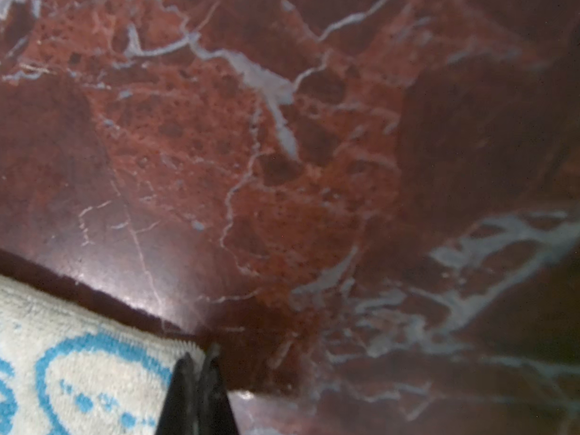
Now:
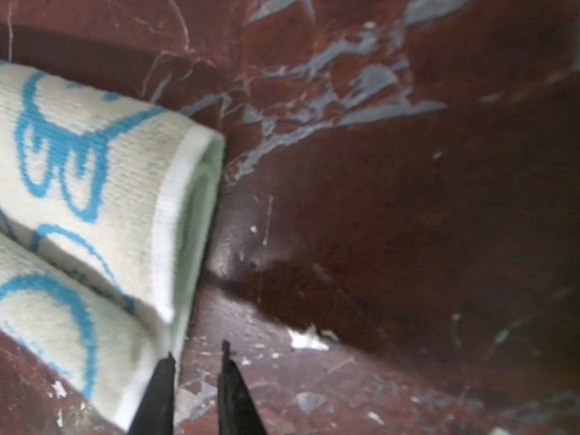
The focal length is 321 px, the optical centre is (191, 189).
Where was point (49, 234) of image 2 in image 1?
out of view
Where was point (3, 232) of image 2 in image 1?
out of view
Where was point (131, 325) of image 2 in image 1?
out of view
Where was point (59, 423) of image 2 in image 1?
out of view
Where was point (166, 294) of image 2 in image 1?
out of view
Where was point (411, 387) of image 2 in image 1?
out of view
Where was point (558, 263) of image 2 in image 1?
out of view
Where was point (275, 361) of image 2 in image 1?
out of view
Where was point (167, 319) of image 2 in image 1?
out of view
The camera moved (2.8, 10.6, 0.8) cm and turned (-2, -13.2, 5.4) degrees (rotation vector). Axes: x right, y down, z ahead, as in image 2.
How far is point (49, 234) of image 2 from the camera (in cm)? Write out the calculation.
Same point in image 1: out of view, so can't triangulate
Depth ≈ 11.0 cm
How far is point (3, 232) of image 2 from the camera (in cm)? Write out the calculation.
Same point in image 1: out of view, so can't triangulate
Depth ≈ 12.4 cm
